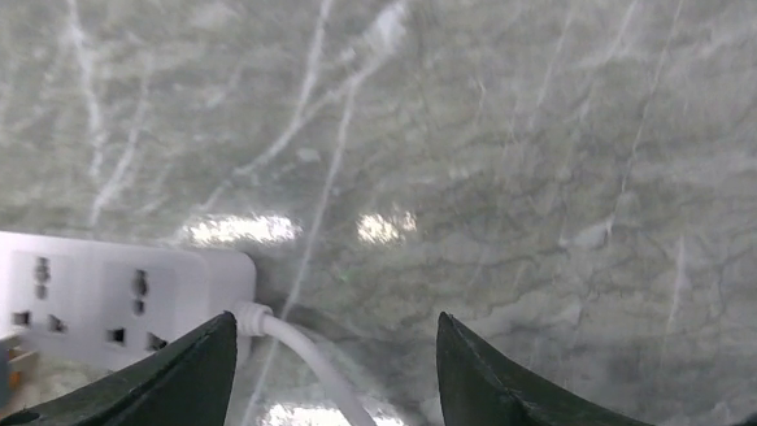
Prompt: How much does the wrist need to advance for the fingertips to be even with the white power strip?
A. 0.032 m
B. 0.020 m
Response: A

Prompt: Would the gripper have to move left or right to meet the white power strip?
A. right
B. left
Response: B

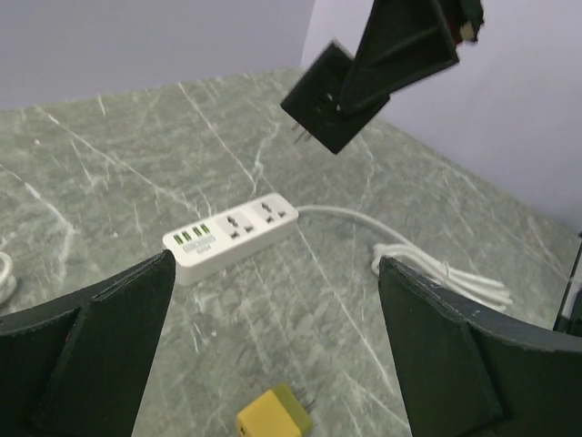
Prompt: How much does the wrist need to advance for the fingertips to be even with the white power strip at (213, 243)?
A. 0.132 m
B. 0.036 m
C. 0.069 m
Response: A

Prompt: Would the gripper have to move left or right to meet the white power strip at (213, 243)?
A. left
B. right
Response: A

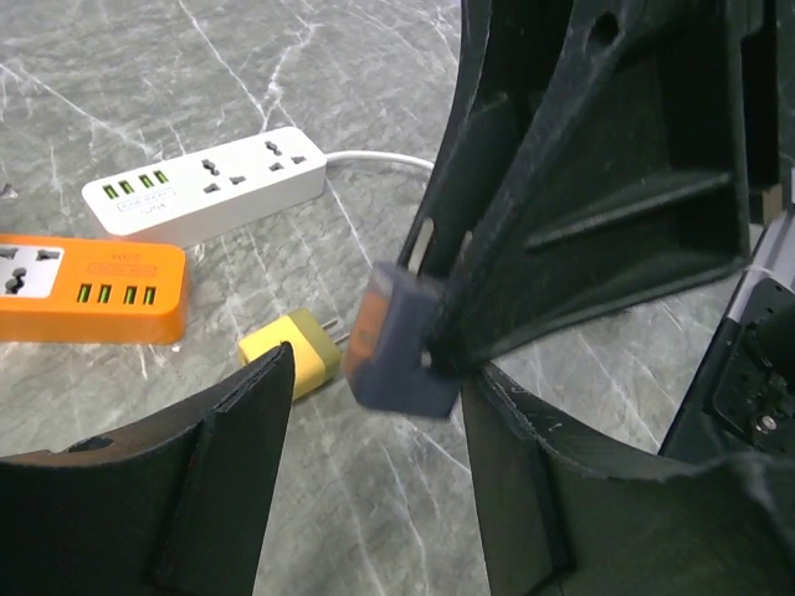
Prompt: How much does the wrist need to advance for the fingertips to be even with the white power strip at (186, 199)?
A. 0.161 m
B. 0.342 m
C. 0.035 m
D. 0.075 m
Response: A

Prompt: Would the gripper have to move left or right to meet the white power strip at (186, 199)?
A. right
B. left
Response: B

